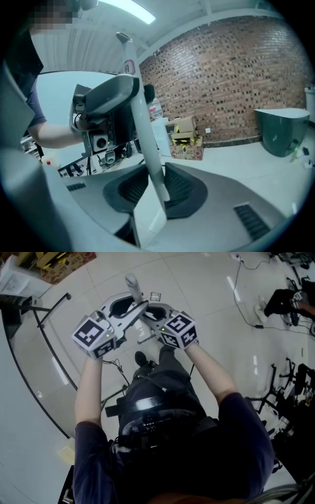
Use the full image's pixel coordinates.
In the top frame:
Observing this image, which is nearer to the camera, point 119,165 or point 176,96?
point 176,96

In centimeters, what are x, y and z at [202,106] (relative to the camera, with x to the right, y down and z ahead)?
(85.0, -35.2, 123.6)

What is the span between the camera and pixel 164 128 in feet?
4.729

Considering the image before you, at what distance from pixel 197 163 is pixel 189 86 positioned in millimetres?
1399

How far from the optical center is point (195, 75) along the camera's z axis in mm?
1119

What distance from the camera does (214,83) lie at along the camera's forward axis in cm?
99.4

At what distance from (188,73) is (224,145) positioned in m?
1.596

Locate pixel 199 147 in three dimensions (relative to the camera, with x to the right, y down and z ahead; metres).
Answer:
(0.699, 0.368, 1.078)

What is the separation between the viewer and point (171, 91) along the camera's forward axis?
4.850 feet

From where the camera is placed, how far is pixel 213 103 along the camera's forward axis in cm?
110.2

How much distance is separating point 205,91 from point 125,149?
8.255ft

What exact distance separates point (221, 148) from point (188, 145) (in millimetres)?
755

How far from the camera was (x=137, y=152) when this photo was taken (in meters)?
2.157

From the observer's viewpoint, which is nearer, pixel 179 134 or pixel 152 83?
pixel 179 134

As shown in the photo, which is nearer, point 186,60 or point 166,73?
point 186,60

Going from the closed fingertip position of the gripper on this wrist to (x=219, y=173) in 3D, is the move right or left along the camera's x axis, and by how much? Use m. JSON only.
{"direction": "right", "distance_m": 0.887}

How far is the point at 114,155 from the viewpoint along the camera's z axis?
1850 millimetres

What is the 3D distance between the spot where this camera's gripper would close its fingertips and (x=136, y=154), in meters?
2.218

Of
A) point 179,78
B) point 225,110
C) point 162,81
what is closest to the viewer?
point 225,110

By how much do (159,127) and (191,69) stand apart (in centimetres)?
131.0

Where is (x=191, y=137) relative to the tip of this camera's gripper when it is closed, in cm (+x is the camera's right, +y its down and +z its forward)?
(57.2, 14.7, 102.6)

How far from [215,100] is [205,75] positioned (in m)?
0.481

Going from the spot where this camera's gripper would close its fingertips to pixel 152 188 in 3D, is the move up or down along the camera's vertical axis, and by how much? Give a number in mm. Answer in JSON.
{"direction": "down", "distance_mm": 859}

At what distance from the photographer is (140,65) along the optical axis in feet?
5.444

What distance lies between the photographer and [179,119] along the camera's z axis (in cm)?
132.4

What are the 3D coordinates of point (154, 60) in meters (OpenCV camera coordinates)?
(-0.066, -1.548, 1.423)

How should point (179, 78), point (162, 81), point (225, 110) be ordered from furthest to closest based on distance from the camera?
point (162, 81) → point (179, 78) → point (225, 110)
